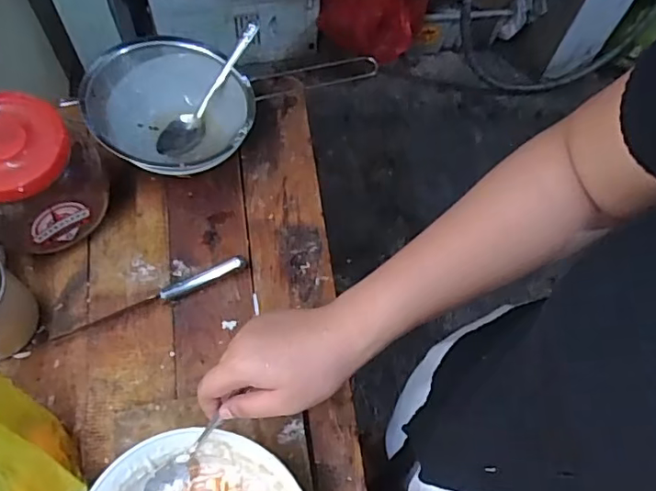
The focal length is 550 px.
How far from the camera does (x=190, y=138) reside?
23.64 inches

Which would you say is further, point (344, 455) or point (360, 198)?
point (360, 198)

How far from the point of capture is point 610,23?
156.9cm

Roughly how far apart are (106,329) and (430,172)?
1195mm

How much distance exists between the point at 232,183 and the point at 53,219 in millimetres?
192

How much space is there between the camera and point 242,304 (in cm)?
57.0

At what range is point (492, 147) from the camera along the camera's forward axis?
1.625 meters

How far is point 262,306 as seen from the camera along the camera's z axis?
567 mm

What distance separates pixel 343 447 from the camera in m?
0.509

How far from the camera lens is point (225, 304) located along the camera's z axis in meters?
0.567

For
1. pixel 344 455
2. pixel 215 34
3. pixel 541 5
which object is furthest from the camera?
pixel 541 5

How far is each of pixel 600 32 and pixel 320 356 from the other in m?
1.563

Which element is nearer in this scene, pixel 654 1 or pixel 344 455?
pixel 344 455

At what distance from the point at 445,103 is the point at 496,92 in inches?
6.85

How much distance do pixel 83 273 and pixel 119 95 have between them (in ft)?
0.640

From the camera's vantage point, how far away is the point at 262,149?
0.645m

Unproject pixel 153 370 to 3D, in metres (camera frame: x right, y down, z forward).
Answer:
(-0.173, 0.125, 0.531)

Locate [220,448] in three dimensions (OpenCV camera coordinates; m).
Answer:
(-0.089, 0.168, 0.438)

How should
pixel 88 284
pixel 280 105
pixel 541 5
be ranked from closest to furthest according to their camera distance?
1. pixel 88 284
2. pixel 280 105
3. pixel 541 5

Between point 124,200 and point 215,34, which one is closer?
point 124,200

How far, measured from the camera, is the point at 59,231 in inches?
20.90

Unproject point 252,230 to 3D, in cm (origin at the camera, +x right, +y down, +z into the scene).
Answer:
(-8.3, -1.5, 59.9)

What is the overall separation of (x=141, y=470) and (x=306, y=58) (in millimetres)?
1447
